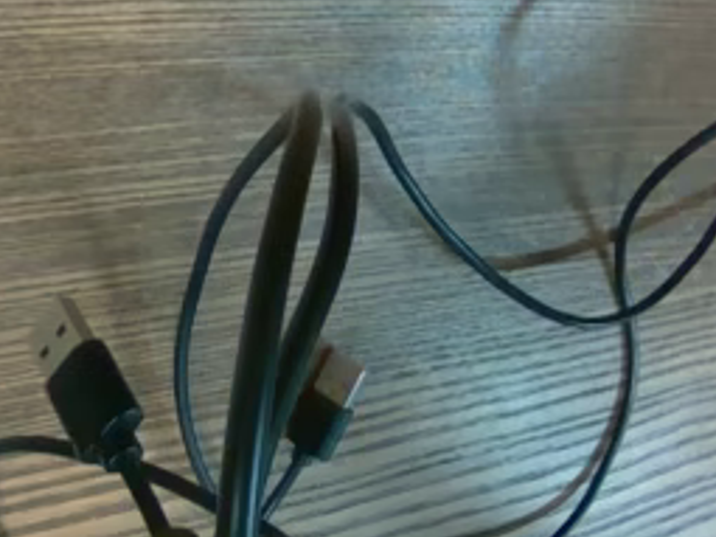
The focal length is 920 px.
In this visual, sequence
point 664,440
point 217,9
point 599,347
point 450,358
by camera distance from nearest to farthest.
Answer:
point 217,9
point 450,358
point 599,347
point 664,440

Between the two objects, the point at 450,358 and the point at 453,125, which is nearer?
the point at 453,125

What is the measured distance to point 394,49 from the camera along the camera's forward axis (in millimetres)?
236

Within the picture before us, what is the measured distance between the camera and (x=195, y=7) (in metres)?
0.205

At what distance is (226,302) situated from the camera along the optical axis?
23.4 centimetres

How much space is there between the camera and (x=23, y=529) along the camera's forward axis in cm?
22.5

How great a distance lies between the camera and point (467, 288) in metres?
0.275

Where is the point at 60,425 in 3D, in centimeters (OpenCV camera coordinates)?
(-7.5, 3.9, 22.1)

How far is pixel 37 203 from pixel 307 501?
123 millimetres

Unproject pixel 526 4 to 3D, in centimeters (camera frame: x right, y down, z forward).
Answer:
(4.4, -7.1, 25.3)

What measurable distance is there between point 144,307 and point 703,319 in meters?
0.205

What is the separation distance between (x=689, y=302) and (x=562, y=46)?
11.2cm

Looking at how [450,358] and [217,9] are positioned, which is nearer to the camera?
[217,9]

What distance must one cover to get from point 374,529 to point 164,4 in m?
0.172

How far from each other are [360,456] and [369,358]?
0.105ft

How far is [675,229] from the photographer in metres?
0.312

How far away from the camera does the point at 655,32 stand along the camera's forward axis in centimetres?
28.0

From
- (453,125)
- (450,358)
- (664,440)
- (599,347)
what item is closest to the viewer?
(453,125)

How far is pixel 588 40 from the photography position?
0.879 feet

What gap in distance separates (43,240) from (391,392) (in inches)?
4.54

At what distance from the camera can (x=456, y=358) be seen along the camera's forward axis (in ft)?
0.923

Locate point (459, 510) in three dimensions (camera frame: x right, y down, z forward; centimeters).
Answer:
(3.1, 7.8, 30.4)
